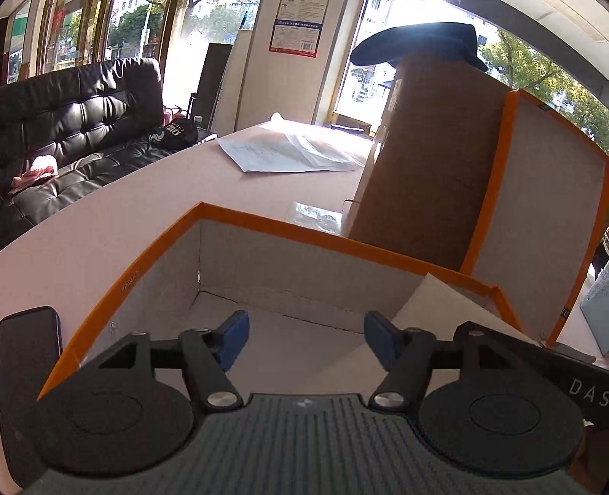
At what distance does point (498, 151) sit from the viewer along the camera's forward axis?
25.3 centimetres

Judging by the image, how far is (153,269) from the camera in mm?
168

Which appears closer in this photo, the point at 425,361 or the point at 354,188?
the point at 425,361

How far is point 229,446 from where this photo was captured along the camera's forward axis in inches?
1.77

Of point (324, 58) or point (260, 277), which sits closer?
point (260, 277)

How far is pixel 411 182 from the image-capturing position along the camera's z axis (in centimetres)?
32.0

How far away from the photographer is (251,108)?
1.559m

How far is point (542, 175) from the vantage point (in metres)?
0.242

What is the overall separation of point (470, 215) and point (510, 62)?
3834mm

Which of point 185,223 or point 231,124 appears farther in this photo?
point 231,124

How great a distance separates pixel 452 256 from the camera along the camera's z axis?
362 millimetres

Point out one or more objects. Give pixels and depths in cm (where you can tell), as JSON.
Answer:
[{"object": "orange-edged box", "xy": [266, 228], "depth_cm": 22.8}, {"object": "dark blue cloth", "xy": [418, 41], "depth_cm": 22.6}, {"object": "black phone", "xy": [28, 342]}, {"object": "brown cardboard carton", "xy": [426, 152], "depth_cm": 29.7}, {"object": "pale bench", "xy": [113, 198], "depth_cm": 36.7}]

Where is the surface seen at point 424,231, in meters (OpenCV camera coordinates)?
(0.156, -0.023, 0.351)

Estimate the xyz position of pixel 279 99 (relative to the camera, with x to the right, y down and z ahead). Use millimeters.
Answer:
(-154, -868, 1490)

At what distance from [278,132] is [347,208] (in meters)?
0.440

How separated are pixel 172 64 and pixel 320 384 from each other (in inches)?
108.35

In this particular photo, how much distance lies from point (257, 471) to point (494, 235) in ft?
1.050

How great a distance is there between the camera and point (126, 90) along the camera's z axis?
1313 millimetres
